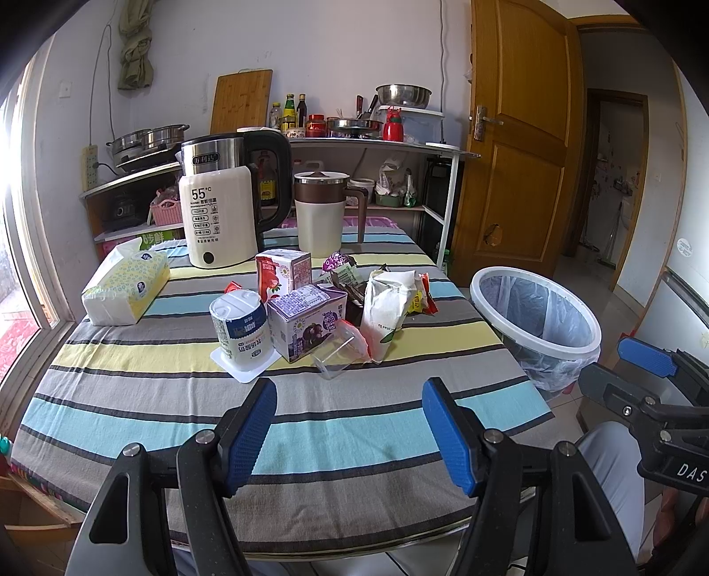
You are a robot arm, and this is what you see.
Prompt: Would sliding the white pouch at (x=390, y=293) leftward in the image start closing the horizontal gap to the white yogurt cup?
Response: yes

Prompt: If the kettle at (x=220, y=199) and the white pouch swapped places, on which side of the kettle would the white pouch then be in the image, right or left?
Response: left

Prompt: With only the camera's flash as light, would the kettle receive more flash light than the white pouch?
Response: no

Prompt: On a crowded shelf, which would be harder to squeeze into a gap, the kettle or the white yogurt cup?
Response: the kettle

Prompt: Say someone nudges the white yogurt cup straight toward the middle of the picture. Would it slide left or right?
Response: right

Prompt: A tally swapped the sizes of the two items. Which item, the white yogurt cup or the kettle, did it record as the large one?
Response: the white yogurt cup

